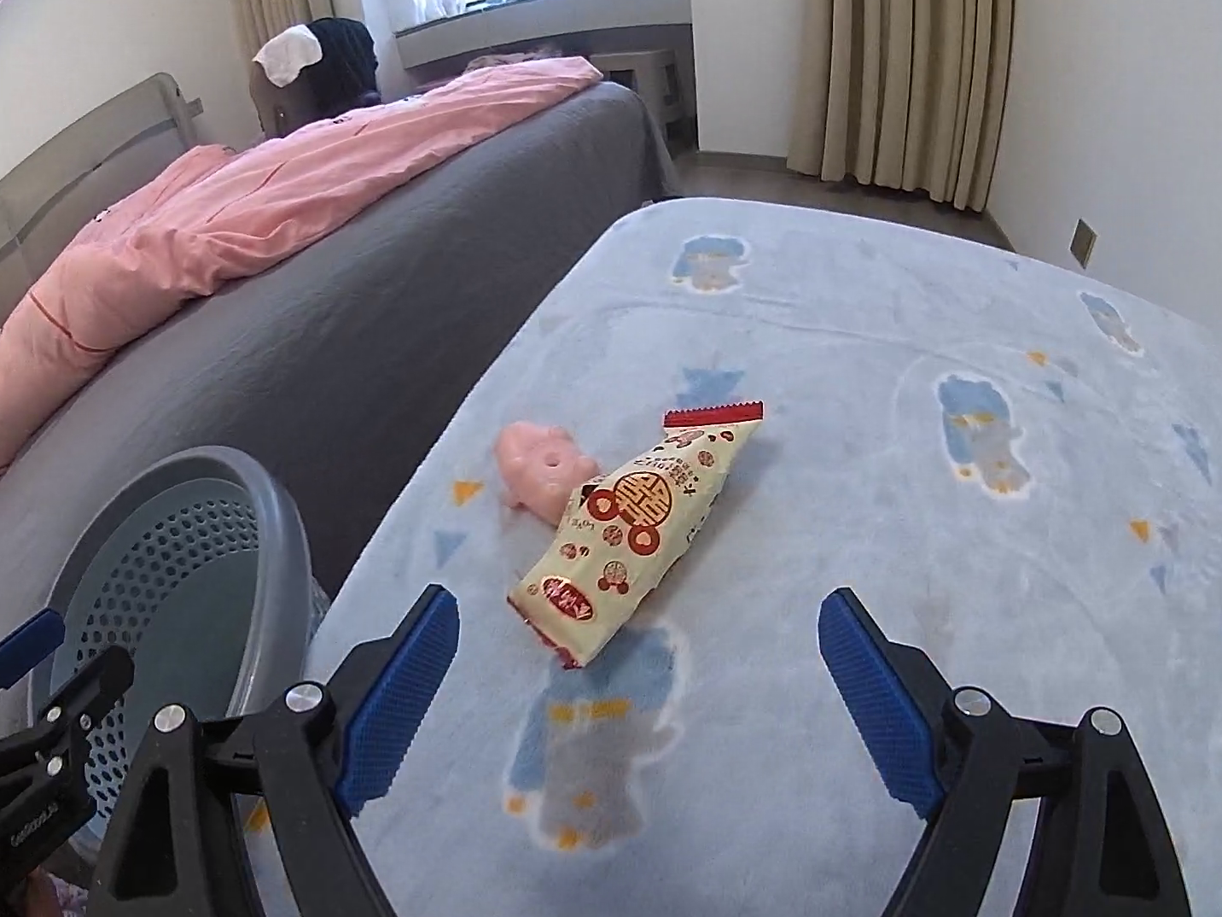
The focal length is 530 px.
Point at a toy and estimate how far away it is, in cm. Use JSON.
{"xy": [542, 464], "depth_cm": 20.1}
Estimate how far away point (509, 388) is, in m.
0.272
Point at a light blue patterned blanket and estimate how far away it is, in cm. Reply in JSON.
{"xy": [1054, 492], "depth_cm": 19.8}
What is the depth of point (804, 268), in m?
0.337
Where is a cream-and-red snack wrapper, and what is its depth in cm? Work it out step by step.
Pixel: (627, 527)
Opposite edges: (599, 479), (684, 552)
Size in the image = √((684 - 599)² + (552 - 479)²) = 112 px
True size ≈ 4.1 cm
Distance = focal length × true size / size in the image = 530 × 4.1 / 112 = 19.4 cm
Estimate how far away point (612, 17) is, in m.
1.517
